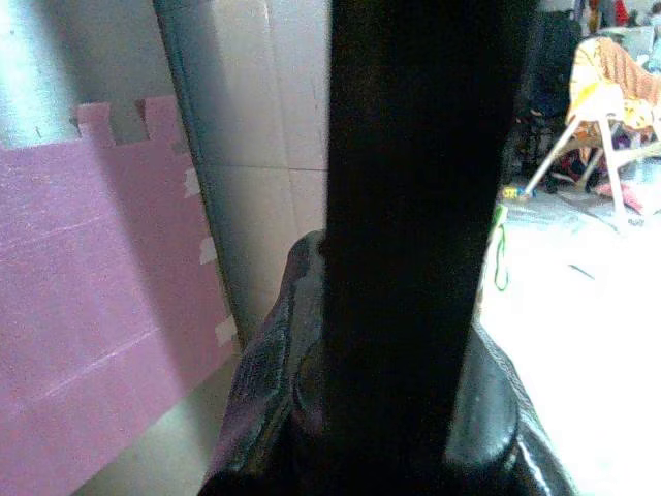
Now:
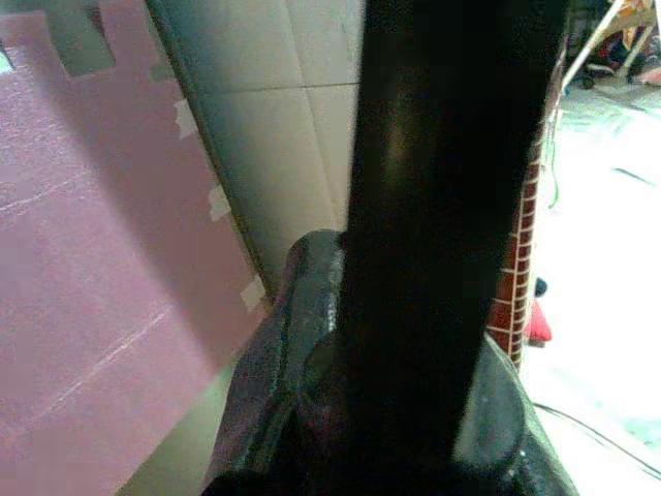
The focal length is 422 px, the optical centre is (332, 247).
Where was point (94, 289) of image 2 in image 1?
[101, 302]
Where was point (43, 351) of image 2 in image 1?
[55, 344]
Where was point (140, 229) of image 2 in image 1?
[144, 262]
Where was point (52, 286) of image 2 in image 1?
[71, 294]
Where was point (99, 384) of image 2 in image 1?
[89, 381]
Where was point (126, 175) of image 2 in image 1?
[141, 218]
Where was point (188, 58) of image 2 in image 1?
[201, 137]
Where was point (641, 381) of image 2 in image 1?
[573, 456]
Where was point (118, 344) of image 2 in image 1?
[110, 350]
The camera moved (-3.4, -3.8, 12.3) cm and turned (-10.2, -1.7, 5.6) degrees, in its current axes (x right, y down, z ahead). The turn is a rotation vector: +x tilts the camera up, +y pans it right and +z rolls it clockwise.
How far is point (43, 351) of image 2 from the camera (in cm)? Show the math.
Same point in image 1: (55, 344)
Lens distortion: small
Corrected for the turn = (55, 344) rotated by (10.2, 1.7, -5.6) degrees = (87, 291)
Shift in y = 291 - 351 = -60 px
Pixels from centre = 291 - 247 = 44 px
Depth = (focal length * move down - pixels from centre * move ahead) / shift = (422 * (-3.8) - 44 * 12.3) / (-60) = (-1603.6 - 541.2) / (-60) = -2144.8 / (-60) = 35.7 cm
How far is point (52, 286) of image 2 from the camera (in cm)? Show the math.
Same point in image 1: (71, 294)
Lens distortion: small
Corrected for the turn = (71, 294) rotated by (10.2, 1.7, -5.6) degrees = (92, 243)
Shift in y = 243 - 286 = -43 px
Pixels from centre = 243 - 247 = -4 px
Depth = (focal length * move down - pixels from centre * move ahead) / shift = (422 * (-3.8) - (-4) * 12.3) / (-43) = (-1603.6 - (-49.2)) / (-43) = -1554.4 / (-43) = 36.1 cm
